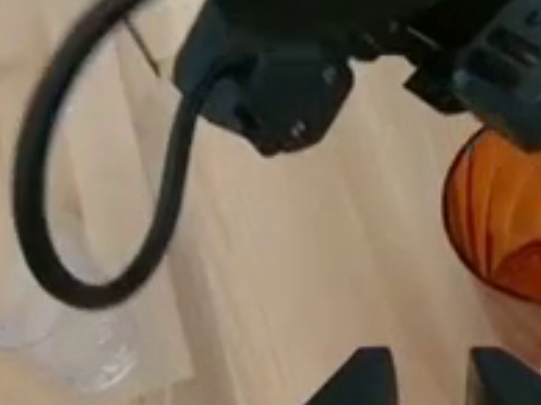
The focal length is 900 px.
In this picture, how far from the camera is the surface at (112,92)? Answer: 639 mm or so.
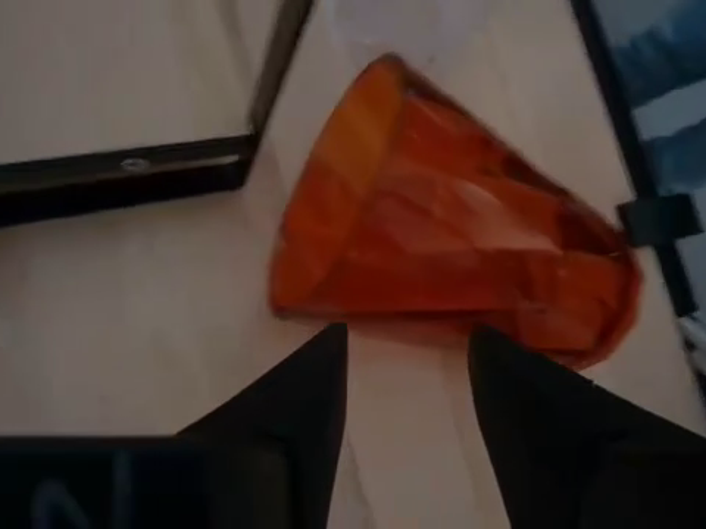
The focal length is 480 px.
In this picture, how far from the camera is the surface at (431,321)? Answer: 140 mm or so.
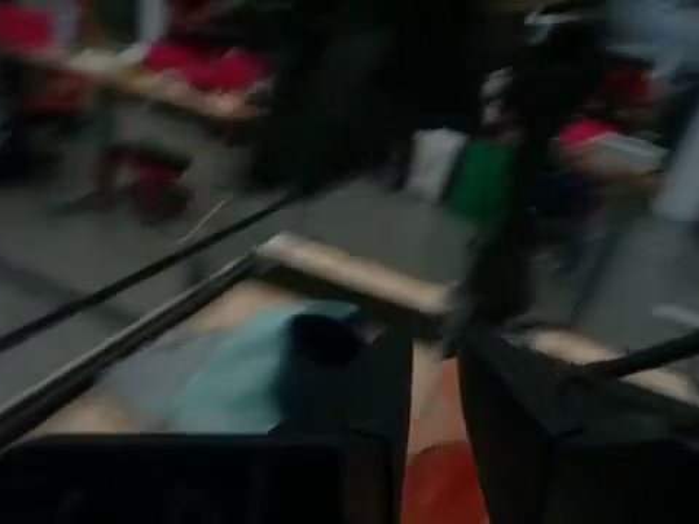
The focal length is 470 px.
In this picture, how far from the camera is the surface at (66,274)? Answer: 2220 mm or so.
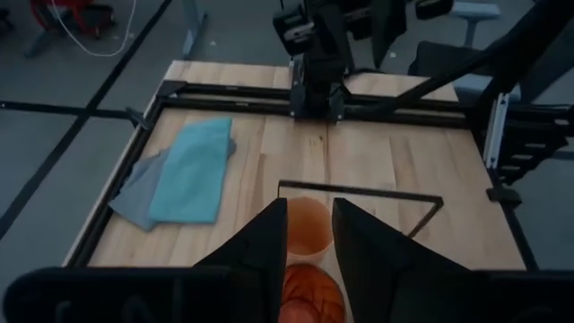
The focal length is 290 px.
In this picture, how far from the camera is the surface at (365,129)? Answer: 667 mm or so.
